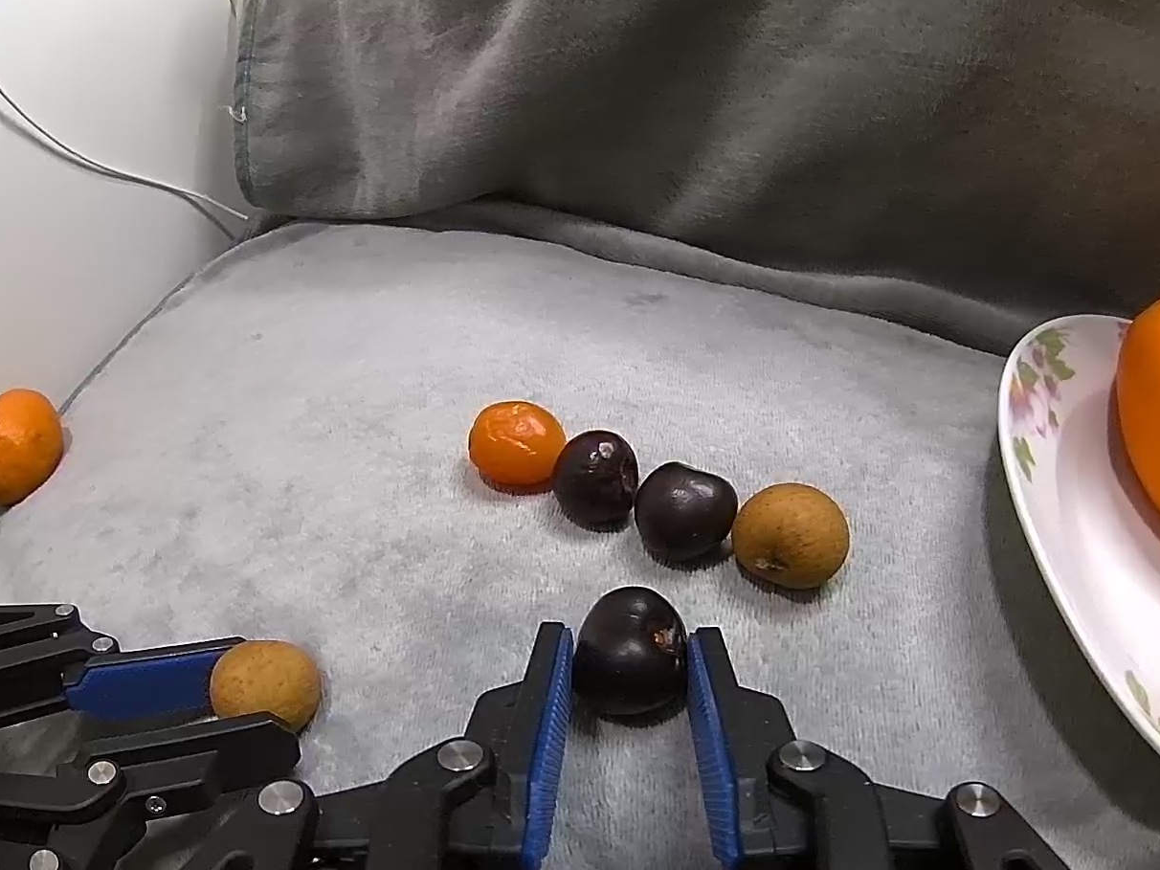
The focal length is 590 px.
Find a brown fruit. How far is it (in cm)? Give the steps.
Location: (791, 535)
Edge pixels: (736, 516), (847, 553)
Size in the image = sqrt((847 - 736)^2 + (553 - 516)^2) = 117 px
True size: about 2.7 cm
Distance from the camera = focal length * true size / size in the image = 590 * 2.7 / 117 = 13.6 cm
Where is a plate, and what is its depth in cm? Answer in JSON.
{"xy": [1094, 552], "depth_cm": 12.7}
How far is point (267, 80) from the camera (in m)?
0.25
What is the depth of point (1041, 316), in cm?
17.9
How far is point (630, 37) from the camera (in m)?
0.17
